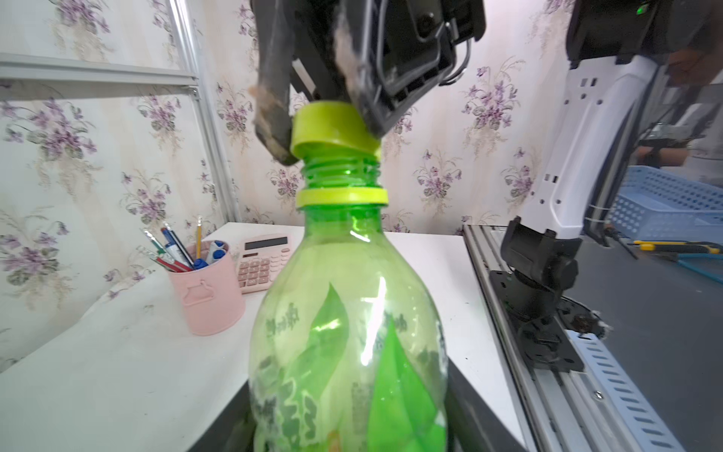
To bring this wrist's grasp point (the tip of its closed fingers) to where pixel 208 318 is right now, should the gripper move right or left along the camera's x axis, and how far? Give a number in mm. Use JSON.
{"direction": "left", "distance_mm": 232}

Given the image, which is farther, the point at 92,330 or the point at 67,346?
the point at 92,330

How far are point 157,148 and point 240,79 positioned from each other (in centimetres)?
27.1

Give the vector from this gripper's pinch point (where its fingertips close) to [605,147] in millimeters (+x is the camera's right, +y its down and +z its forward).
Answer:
(272, -128, 181)

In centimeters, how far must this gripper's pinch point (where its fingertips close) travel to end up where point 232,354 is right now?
35.9

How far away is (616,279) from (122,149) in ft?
3.419

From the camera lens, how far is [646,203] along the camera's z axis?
1.957 ft

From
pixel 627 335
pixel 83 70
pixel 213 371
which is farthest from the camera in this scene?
pixel 83 70

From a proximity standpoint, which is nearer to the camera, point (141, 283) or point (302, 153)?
point (302, 153)

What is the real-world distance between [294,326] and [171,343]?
1.505 feet

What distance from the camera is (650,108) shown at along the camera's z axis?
257mm

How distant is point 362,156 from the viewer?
7.3 cm

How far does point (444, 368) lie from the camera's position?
2.83 inches

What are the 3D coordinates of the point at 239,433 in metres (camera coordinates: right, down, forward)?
(-0.031, 0.051, 0.066)

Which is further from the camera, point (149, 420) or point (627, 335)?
point (627, 335)

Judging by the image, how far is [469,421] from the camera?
66 millimetres

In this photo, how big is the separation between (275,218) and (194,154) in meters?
0.285

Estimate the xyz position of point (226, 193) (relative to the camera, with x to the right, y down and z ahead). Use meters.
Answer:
(-0.425, -0.089, 0.821)

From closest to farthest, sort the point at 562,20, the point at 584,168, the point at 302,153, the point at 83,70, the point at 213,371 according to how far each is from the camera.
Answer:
the point at 302,153
the point at 584,168
the point at 213,371
the point at 83,70
the point at 562,20

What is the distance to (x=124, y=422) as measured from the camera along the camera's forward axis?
299 millimetres

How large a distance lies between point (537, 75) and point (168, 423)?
0.858 meters

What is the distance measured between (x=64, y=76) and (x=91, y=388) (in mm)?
473

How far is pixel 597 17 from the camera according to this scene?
0.255 metres

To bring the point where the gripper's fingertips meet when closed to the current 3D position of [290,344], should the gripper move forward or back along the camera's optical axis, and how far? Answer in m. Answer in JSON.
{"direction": "back", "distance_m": 0.033}

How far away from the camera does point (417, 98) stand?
0.262 ft

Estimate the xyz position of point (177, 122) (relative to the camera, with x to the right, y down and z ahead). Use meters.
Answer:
(-0.475, -0.248, 0.669)

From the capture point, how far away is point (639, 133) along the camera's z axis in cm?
26.3
